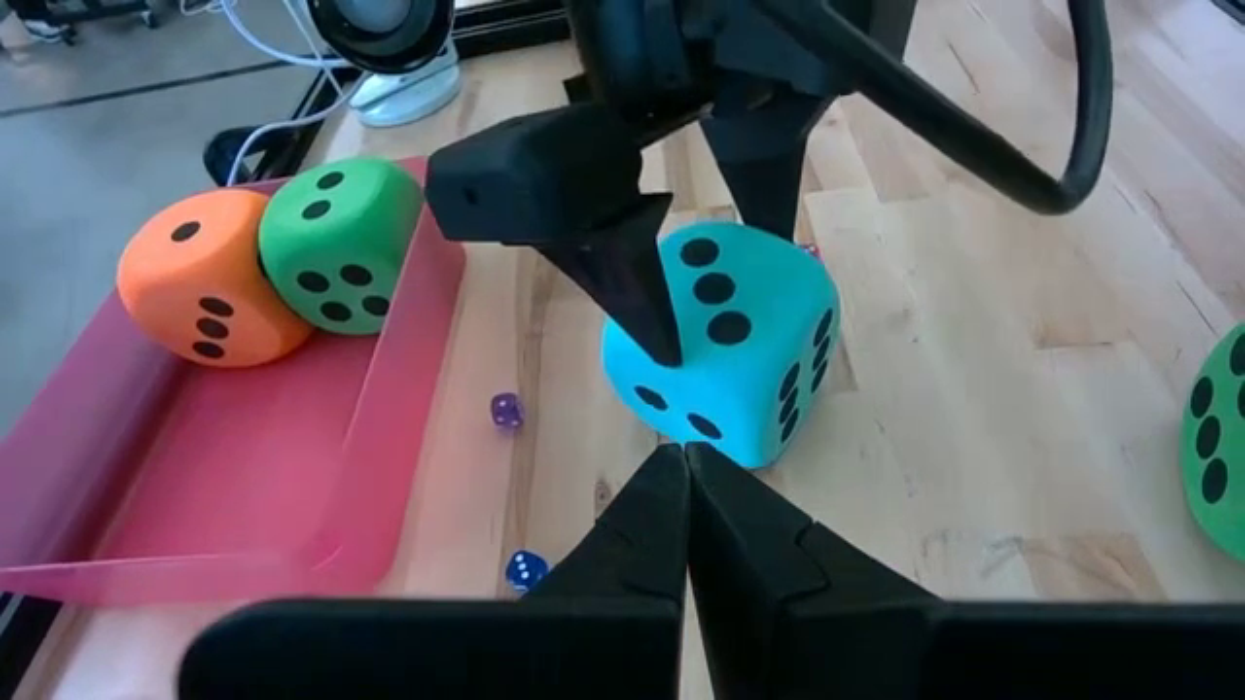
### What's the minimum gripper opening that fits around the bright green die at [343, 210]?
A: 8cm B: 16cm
A

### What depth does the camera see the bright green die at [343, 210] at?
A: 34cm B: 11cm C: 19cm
A

